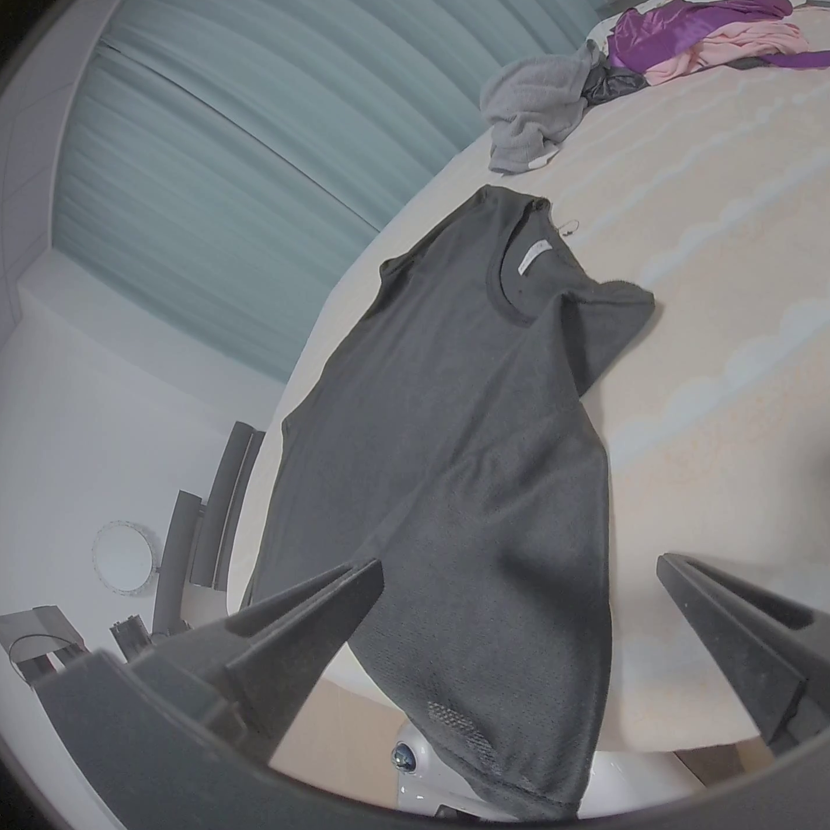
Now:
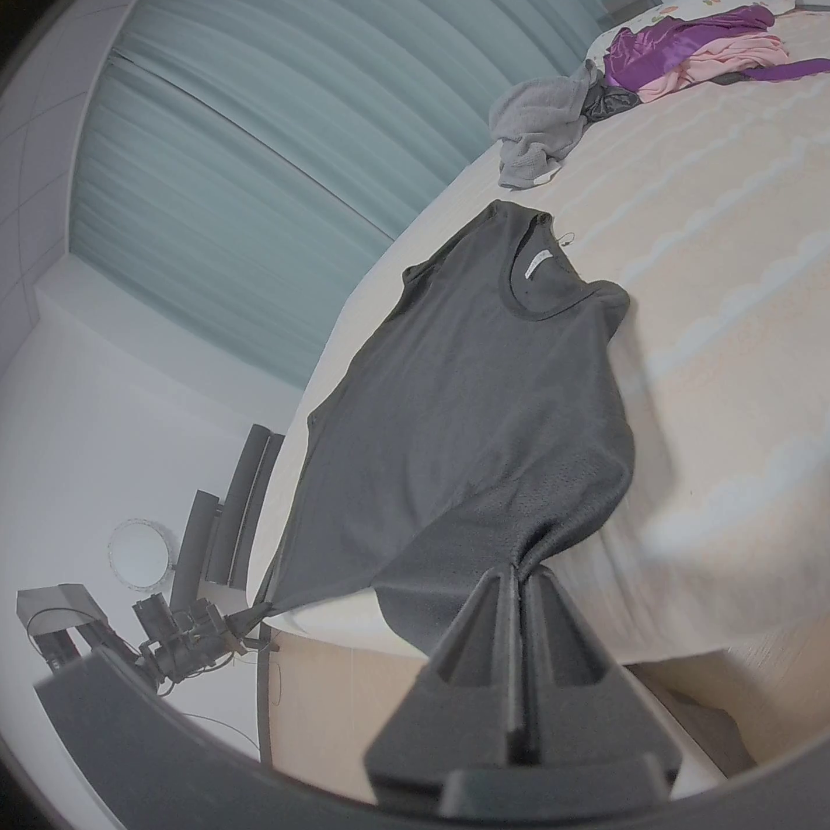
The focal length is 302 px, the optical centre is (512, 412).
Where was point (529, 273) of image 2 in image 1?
[523, 268]
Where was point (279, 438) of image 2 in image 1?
[260, 436]
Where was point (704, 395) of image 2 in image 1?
[765, 450]
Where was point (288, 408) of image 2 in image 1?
[270, 408]
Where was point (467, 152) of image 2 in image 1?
[461, 144]
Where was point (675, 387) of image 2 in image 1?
[724, 436]
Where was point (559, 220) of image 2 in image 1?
[559, 206]
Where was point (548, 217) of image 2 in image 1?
[546, 203]
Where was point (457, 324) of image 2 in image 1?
[437, 327]
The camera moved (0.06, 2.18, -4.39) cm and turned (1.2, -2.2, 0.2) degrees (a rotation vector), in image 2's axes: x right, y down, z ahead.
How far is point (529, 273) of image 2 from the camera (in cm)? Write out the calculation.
Match in image 1: (523, 268)
Lens distortion: small
With the camera's turn undone = (523, 268) rotated by (-1.2, 2.2, -0.2) degrees = (534, 275)
Shift in x = 534 - 529 = 5 px, too small to triangulate
Depth ≈ 25.6 cm
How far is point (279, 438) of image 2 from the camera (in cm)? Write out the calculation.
Match in image 1: (260, 436)
Lens distortion: too large to triangulate
Depth ≈ 197.9 cm
